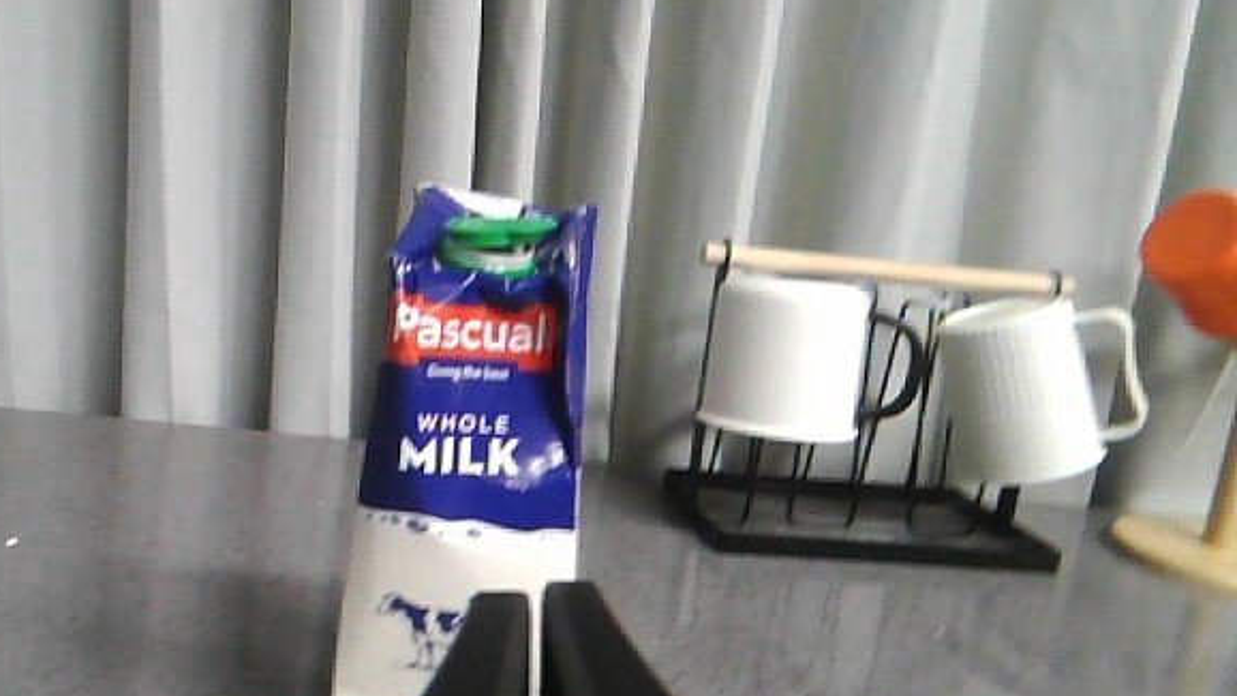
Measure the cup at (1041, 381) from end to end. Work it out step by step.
Actual size ≈ 10.6 cm
Edge pixels: (1034, 300), (1051, 477)
Apparent size = √((1051 − 1034)² + (477 − 300)²) = 178 px
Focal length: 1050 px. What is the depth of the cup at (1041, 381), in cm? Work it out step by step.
Depth = focal length × actual size / apparent size = 1050 × 10.6 / 178 = 62.5 cm
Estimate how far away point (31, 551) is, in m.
0.520
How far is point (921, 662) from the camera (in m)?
0.508
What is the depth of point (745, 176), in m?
0.716
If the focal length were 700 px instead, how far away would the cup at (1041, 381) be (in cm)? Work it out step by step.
Depth = focal length × actual size / apparent size = 700 × 10.6 / 178 = 41.7 cm
